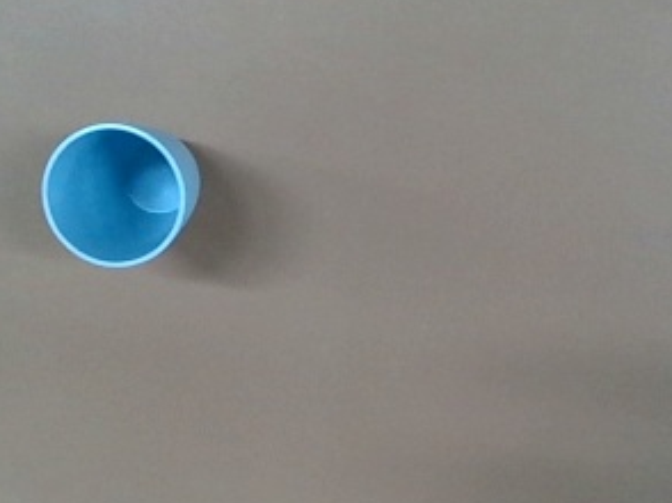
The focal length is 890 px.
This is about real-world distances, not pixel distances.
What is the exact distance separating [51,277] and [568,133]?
35.5 cm

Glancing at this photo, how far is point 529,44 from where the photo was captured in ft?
1.828

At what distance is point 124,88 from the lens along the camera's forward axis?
1.888 ft

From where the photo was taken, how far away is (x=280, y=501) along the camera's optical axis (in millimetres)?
624

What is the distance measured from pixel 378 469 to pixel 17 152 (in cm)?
32.7

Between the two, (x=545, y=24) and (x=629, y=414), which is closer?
(x=545, y=24)

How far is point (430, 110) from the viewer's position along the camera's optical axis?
0.568 meters

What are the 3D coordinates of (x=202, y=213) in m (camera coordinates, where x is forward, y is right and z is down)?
(0.589, -0.089, -0.025)

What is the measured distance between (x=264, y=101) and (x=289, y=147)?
33 mm

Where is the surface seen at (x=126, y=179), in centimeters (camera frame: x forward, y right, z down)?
(58.3, -13.7, -4.7)

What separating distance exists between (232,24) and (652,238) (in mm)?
302

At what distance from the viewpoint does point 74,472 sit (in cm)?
62.8

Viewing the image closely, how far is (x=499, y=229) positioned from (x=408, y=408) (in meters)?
0.137

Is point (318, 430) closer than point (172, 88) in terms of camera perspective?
No

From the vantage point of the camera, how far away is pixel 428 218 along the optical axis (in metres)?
0.581

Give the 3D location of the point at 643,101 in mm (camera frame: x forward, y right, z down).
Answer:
(560, 192, -93)

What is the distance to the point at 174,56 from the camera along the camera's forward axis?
570 mm

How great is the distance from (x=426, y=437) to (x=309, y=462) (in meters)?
0.084

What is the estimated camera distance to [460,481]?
0.614 meters

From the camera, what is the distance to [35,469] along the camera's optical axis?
2.065ft

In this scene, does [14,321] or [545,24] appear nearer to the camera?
[545,24]
